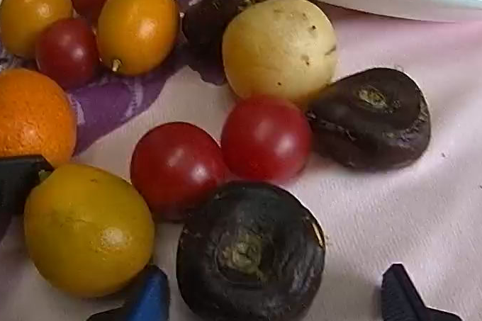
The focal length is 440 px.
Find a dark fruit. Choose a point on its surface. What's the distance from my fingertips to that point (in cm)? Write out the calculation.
Where the fingertips would meet: pixel (280, 283), depth ≈ 12.9 cm
Dark fruit: pixel (251, 250), depth ≈ 11.2 cm
Ahead = object depth - fingertip depth = 11.2 - 12.9 = -1.7 cm
Right of the fingertips ≈ -0.8 cm
Down from the fingertips ≈ -1.4 cm
Straight-line distance = sqrt(ahead^2 + right^2 + down^2) = sqrt((-1.7)^2 + (-0.8)^2 + (-1.4)^2) = 2.3 cm
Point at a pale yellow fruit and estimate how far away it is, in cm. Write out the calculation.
Location: (279, 45)
Opposite edges: (222, 50), (336, 50)
Apparent size = 336 - 222 = 114 px
Real size ≈ 4.0 cm
Depth = focal length * real size / apparent size = 440 * 4.0 / 114 = 15.4 cm
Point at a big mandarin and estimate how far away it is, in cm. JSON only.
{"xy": [15, 113], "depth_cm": 11.3}
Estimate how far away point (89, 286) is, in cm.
10.2
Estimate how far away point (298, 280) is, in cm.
11.0
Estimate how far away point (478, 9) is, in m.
0.17
